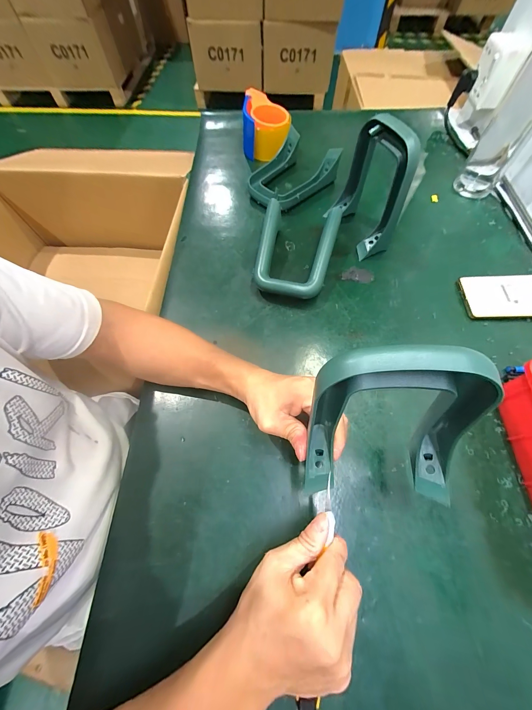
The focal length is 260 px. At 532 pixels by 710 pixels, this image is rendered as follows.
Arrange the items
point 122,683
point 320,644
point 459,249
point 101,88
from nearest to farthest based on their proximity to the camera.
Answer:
point 320,644, point 122,683, point 459,249, point 101,88

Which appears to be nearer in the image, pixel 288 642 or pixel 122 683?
pixel 288 642

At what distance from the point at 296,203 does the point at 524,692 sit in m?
0.657

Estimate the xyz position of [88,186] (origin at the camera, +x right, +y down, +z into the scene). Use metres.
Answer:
(-0.401, -0.381, 0.595)

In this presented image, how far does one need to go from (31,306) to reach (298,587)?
32.3cm

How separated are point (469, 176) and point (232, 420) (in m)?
0.648

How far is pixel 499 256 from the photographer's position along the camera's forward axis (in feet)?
1.468

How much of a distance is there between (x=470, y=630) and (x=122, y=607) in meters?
0.331

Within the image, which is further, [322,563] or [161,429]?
[161,429]

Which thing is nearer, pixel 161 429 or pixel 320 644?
pixel 320 644

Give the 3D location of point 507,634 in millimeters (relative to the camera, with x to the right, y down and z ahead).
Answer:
(221, 256, 241)

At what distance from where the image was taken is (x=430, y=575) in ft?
0.863

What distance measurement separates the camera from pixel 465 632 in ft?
0.796

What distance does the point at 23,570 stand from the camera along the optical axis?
8.19 inches

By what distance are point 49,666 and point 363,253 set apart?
83.8 centimetres

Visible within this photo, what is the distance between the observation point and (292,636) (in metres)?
0.179

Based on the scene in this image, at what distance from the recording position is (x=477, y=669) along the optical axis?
0.232m

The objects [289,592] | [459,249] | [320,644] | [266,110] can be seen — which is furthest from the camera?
[266,110]

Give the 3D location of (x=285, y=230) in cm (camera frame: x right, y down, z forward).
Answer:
(3.7, -23.1, 48.9)

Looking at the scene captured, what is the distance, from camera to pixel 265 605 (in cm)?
19.6

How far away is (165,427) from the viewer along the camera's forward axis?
0.332 m

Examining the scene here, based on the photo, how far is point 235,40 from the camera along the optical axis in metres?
1.621

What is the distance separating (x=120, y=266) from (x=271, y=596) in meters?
0.772
